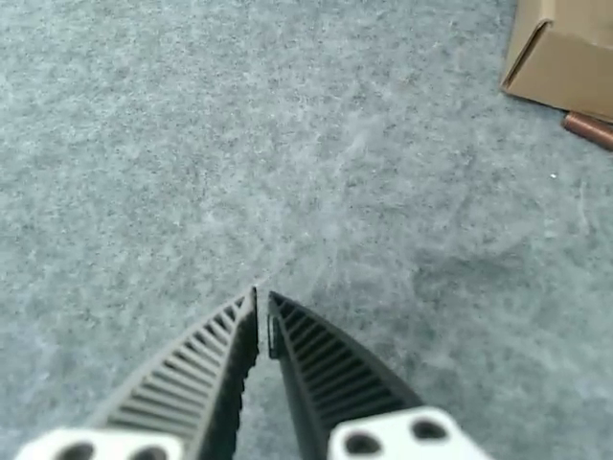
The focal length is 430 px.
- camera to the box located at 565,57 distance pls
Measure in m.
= 0.185
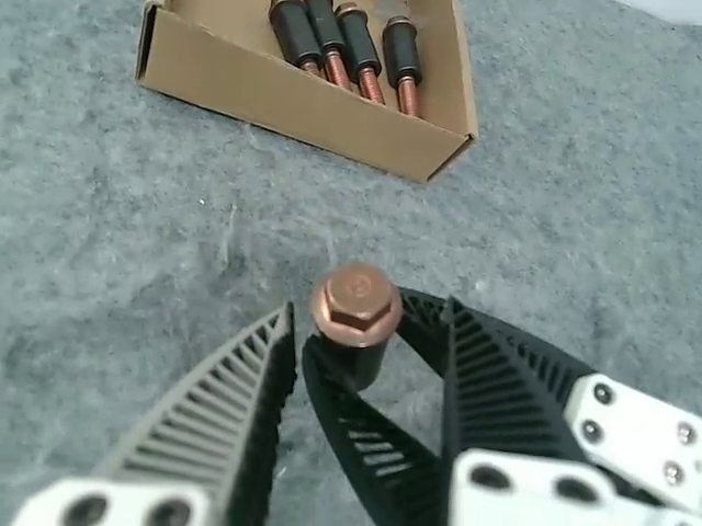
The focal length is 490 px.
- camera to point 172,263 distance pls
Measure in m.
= 0.218
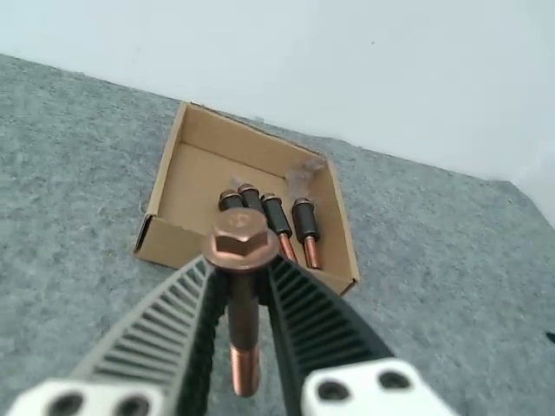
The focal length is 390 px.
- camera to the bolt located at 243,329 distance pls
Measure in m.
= 0.136
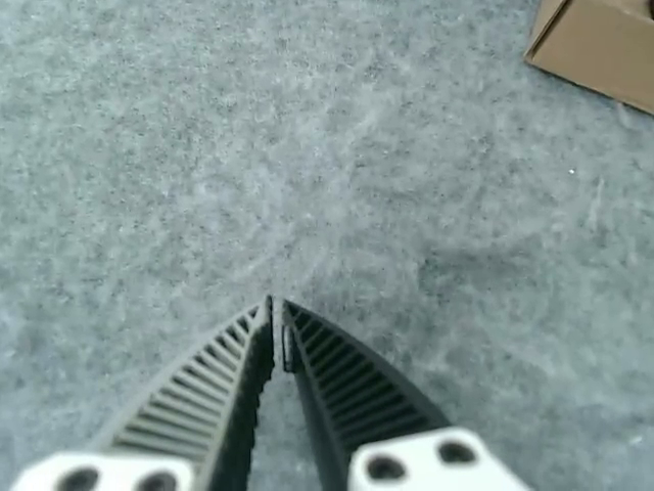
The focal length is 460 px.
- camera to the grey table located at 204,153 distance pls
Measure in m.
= 0.188
